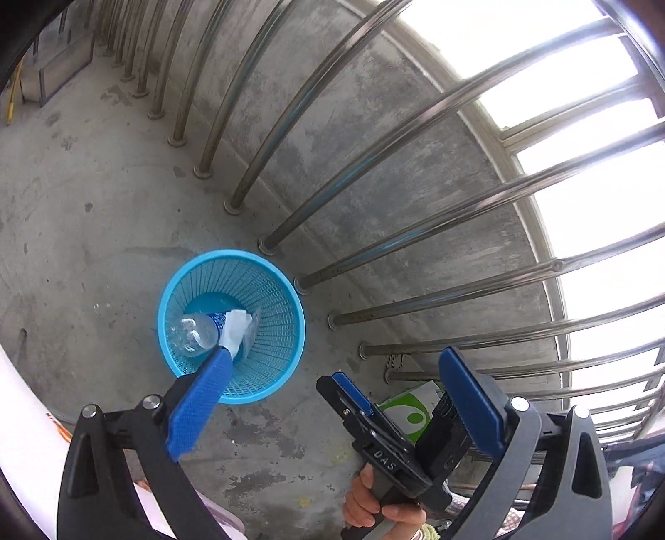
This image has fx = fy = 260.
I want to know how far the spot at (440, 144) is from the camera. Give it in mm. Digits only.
404
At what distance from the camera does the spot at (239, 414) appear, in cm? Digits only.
52.4
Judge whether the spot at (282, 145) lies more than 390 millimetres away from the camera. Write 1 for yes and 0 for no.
1
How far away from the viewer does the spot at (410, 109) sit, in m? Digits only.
0.358
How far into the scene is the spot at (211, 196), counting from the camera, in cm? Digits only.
59.3
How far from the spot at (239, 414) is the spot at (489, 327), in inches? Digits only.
28.3
